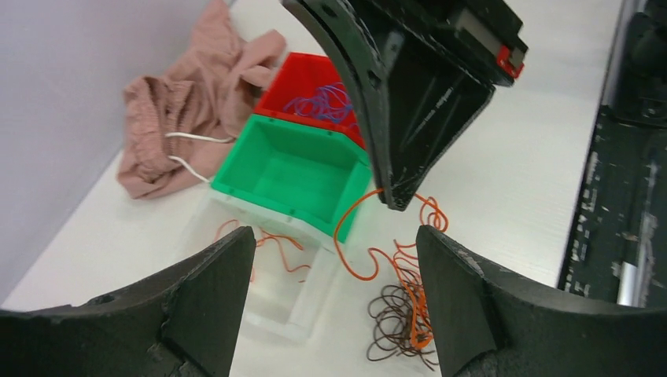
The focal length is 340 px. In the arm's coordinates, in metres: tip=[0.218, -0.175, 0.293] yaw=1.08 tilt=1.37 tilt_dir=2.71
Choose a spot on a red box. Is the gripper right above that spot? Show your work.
Red box: pixel (307, 72)
Going straight down, the gripper lands at: (396, 314)
Offset right in the image ≈ -0.102 m
Offset up in the image ≈ 0.345 m
Image right, in the arm's axes = (cos(yaw), sin(yaw)) = (cos(1.08), sin(1.08)) = (0.471, 0.882)
Image up, in the arm's axes = (-sin(yaw), cos(yaw)) = (-0.882, 0.471)
Move = offset right × image right + offset up × image up = -0.102 × (0.471, 0.882) + 0.345 × (-0.882, 0.471) = (-0.352, 0.073) m
New position = tip + move = (0.218, -0.175) + (-0.352, 0.073) = (-0.134, -0.102) m
Length of the move = √((-0.352)² + 0.073²) = 0.359 m
Lined up (within 0.02 m)? 0.359 ≥ 0.02, so no
